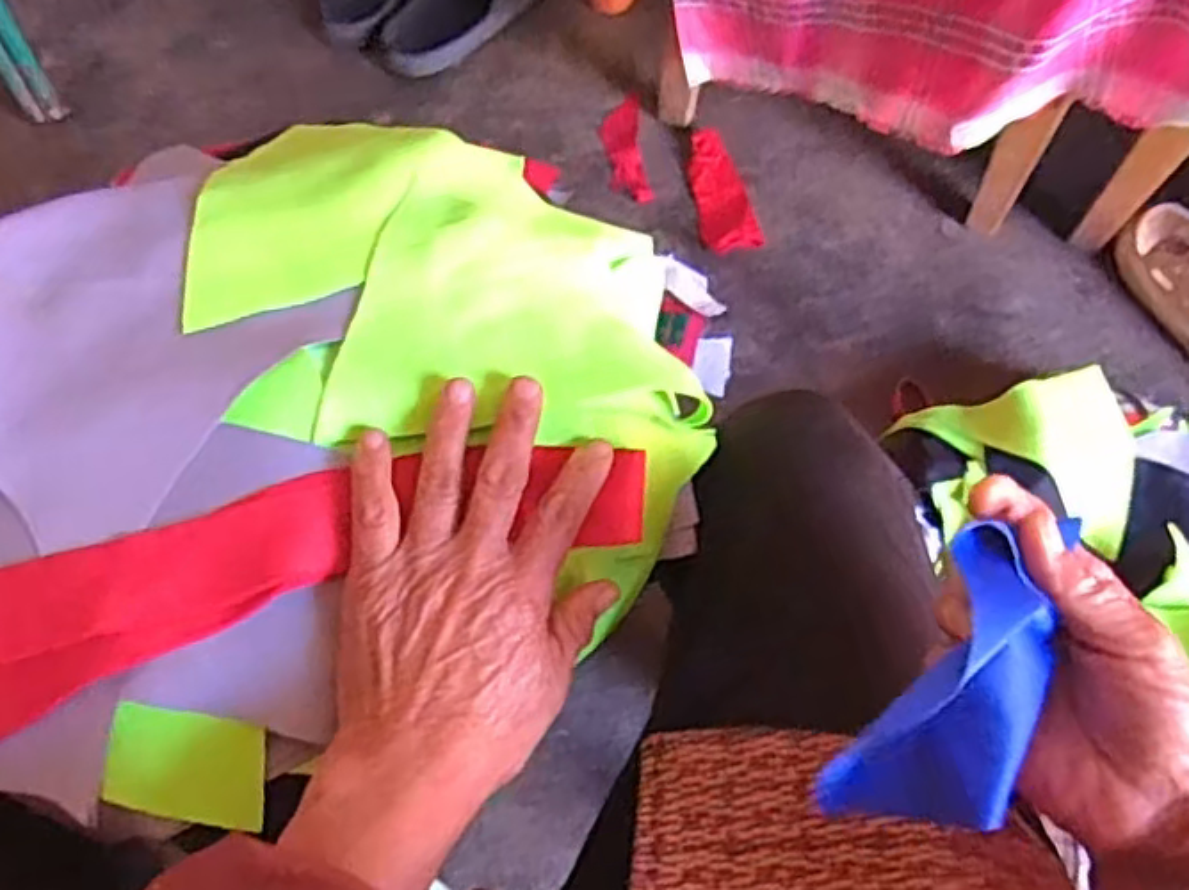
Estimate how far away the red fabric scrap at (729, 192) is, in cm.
106.0
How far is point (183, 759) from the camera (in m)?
0.37
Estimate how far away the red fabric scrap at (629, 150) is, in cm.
107.7
